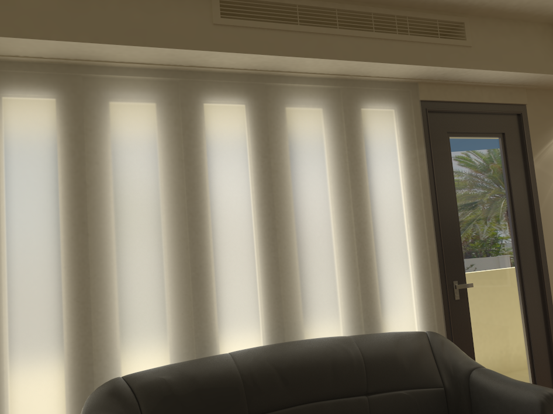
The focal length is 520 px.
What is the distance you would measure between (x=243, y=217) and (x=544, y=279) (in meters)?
2.42

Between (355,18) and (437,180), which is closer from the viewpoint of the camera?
(355,18)

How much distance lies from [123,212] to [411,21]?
2.28m

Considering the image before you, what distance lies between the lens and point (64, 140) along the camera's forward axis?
9.48 feet

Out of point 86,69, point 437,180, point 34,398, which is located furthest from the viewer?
point 437,180

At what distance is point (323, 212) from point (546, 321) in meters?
2.01

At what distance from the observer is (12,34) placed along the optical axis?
2.60m

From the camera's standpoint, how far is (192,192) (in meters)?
3.09

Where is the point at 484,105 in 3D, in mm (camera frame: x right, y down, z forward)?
(1601, -781, 3949)

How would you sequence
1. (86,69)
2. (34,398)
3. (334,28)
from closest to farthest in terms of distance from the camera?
(34,398) < (86,69) < (334,28)

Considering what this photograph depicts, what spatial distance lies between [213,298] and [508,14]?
112 inches

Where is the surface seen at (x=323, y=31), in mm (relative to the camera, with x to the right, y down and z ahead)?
(291, -1088, 3194)

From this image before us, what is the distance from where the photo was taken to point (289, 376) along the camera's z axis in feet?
8.95

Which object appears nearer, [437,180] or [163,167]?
[163,167]

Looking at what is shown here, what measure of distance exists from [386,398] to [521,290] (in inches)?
65.9

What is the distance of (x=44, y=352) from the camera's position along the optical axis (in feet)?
8.96

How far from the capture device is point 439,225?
12.0ft

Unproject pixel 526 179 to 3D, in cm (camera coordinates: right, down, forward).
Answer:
(196, -22, 402)

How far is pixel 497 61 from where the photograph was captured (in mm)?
3651

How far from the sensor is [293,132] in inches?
132

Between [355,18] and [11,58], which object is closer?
[11,58]

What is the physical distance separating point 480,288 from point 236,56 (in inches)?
94.5

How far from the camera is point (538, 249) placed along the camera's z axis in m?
3.95
